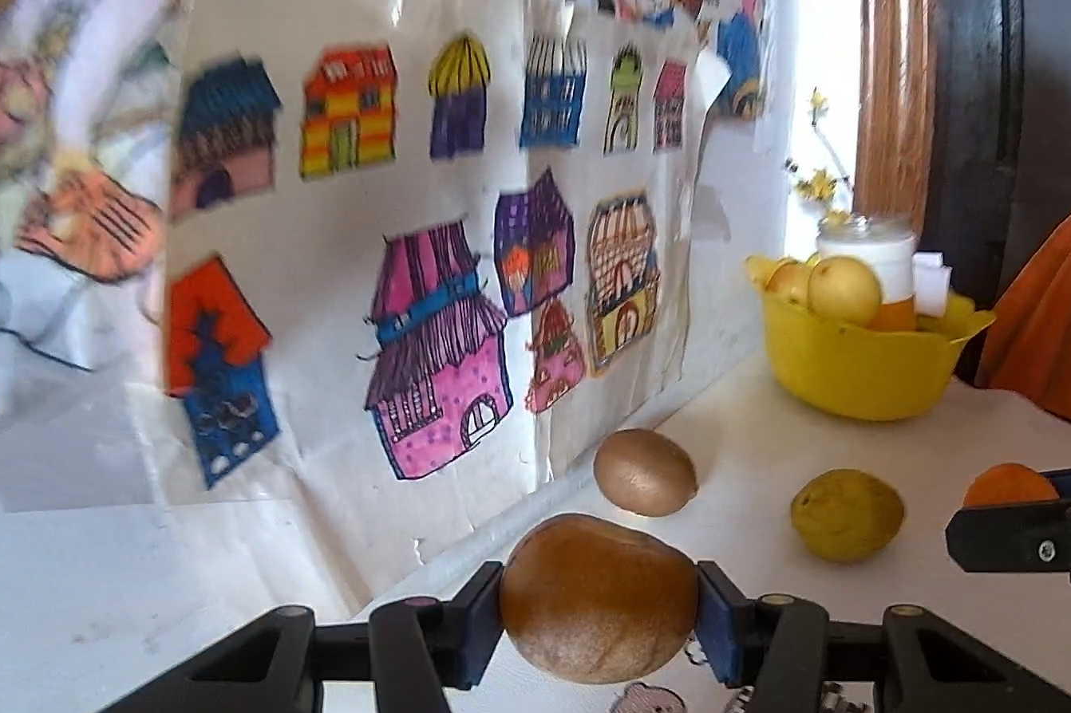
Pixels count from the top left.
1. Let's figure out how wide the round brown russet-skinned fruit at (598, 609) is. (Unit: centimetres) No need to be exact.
4 centimetres.
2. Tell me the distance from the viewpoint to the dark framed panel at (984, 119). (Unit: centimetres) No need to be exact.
56 centimetres.
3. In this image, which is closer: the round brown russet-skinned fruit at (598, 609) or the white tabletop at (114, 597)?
The round brown russet-skinned fruit.
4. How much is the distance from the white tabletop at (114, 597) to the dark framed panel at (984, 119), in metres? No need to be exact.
0.91 metres.
